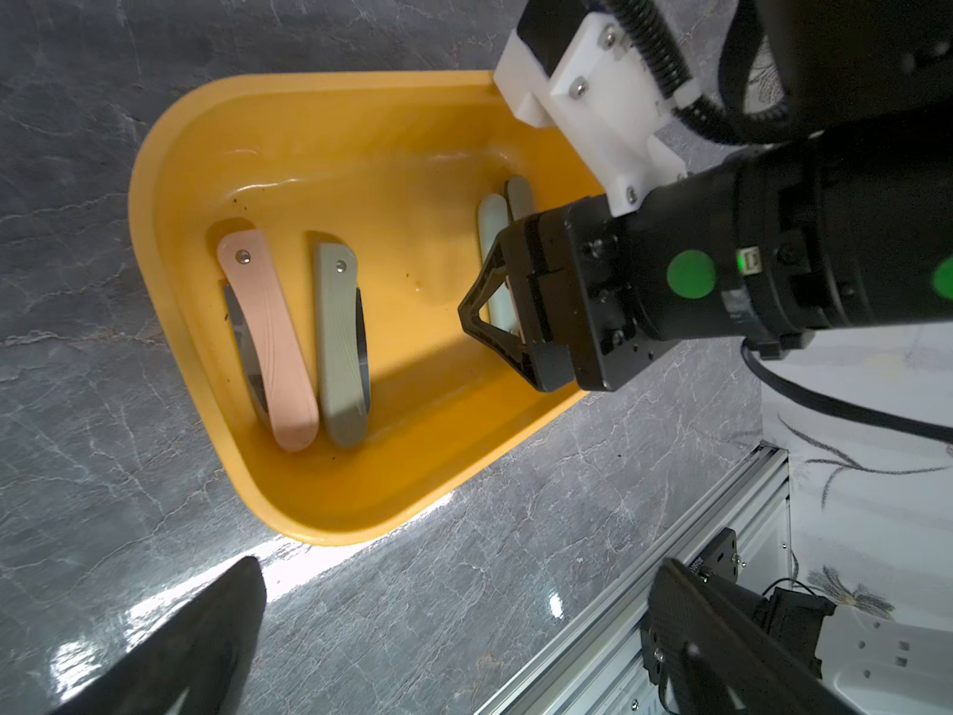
The sideways and vertical offset from the gripper's axis to the green round sticker at <691, 274> is 3.1 inches to the right and 2.0 inches up.
The green round sticker at <691, 274> lies ahead of the gripper tips, along the gripper axis, by 2.5 inches.
